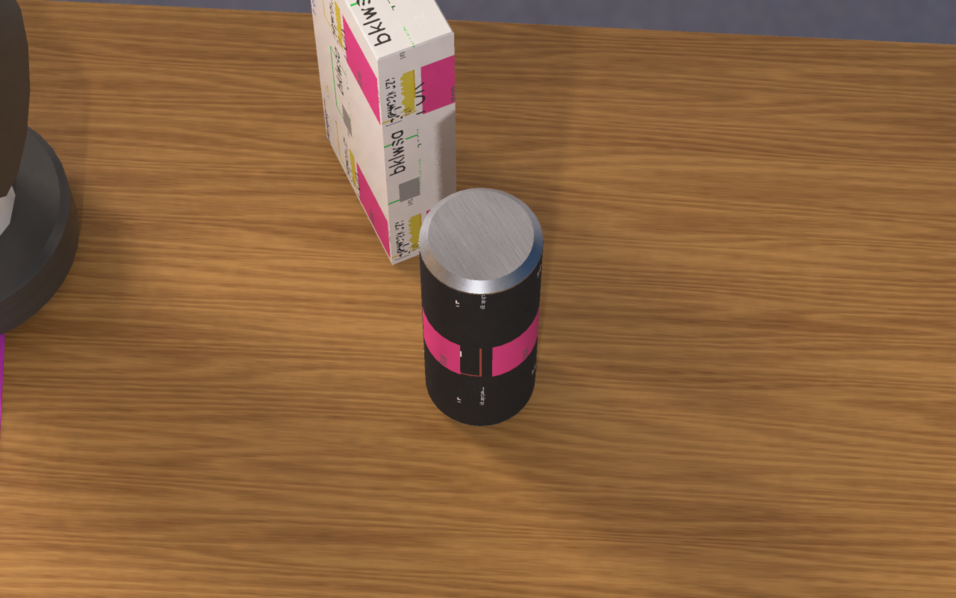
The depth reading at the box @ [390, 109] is 33.4 inches.
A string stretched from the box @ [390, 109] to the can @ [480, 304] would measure 4.0 inches.
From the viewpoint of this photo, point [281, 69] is 40.2 inches away.
